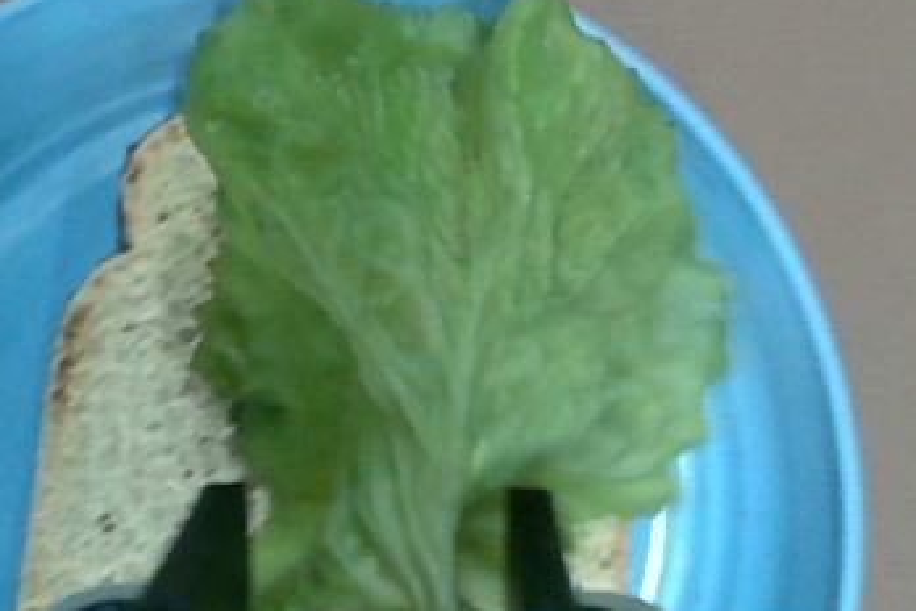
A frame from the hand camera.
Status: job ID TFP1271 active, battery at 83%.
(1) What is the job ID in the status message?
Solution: TFP1271
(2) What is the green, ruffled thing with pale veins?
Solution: A lettuce leaf
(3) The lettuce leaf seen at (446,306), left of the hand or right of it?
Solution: Right.
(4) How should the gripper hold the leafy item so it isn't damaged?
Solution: Grip it lightly near its thick central rib, since the thin leafy part tears and bruises easily.
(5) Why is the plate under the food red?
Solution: The plate isn't red; it's blue.
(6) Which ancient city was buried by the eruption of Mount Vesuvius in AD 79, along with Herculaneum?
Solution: Pompeii was buried by that eruption.
